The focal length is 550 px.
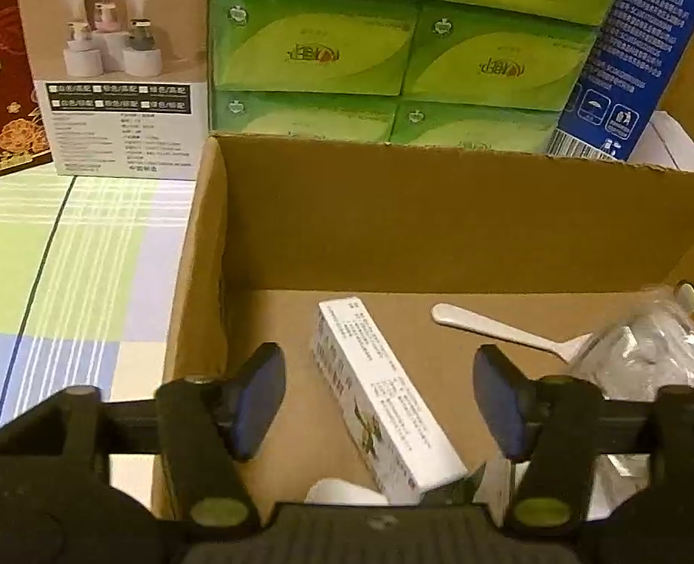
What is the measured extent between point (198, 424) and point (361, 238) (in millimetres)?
246

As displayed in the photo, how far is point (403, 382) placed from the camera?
0.278 m

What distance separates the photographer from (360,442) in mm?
288

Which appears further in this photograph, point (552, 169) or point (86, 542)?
point (552, 169)

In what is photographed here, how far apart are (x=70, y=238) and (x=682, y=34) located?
48.0 cm

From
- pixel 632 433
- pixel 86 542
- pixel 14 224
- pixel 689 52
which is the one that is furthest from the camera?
pixel 689 52

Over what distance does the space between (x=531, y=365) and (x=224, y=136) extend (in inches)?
9.58

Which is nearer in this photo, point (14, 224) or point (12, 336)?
point (12, 336)

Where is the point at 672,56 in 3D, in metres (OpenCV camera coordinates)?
(0.247, -0.166, 0.340)

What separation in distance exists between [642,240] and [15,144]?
0.478 m

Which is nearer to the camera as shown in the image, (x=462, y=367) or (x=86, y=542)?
(x=86, y=542)

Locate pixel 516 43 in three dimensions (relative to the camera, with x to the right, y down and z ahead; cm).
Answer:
(11.6, -16.3, 34.2)

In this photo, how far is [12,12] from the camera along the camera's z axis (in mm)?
287

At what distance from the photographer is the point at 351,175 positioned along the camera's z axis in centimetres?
28.5

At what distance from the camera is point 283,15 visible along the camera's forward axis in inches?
12.39

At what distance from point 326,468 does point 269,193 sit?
0.156 metres

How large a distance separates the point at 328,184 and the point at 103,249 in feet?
0.611

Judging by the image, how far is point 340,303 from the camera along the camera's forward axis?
31.8cm

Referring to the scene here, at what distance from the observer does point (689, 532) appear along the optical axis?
0.169 feet

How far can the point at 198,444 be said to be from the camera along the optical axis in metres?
0.081

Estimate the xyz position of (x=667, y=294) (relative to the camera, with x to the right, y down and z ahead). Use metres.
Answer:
(0.251, 0.016, 0.383)

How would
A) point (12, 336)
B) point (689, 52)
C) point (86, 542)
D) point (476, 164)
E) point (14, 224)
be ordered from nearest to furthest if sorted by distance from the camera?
point (86, 542), point (476, 164), point (12, 336), point (14, 224), point (689, 52)

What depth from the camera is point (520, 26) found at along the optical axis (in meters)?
0.330
